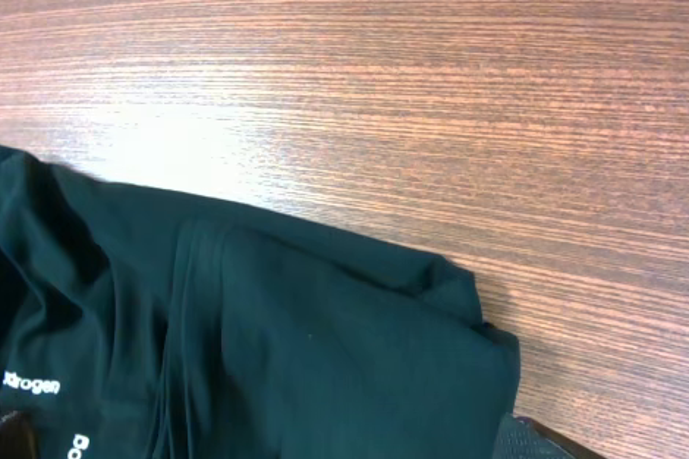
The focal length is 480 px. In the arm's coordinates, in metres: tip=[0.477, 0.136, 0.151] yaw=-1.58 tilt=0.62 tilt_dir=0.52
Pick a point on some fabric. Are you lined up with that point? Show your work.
Fabric: at (257, 367)
Going straight down, the gripper lands at: (373, 366)
Offset right in the image ≈ -0.057 m
Offset up in the image ≈ -0.004 m
Image right, in the arm's axes = (cos(yaw), sin(yaw)) = (cos(-1.58), sin(-1.58)) = (-0.009, -1.000)
Image up, in the arm's axes = (-sin(yaw), cos(yaw)) = (1.000, -0.009)
Move = offset right · image right + offset up · image up = -0.057 · (-0.009, -1.000) + (-0.004) · (1.000, -0.009) = (-0.003, 0.057) m
New position = tip + move = (0.477, 0.136) + (-0.003, 0.057) = (0.474, 0.193) m
Distance to move = √((-0.003)² + 0.057²) = 0.057 m
Lined up (within 0.02 m)? 0.057 ≥ 0.02, so no
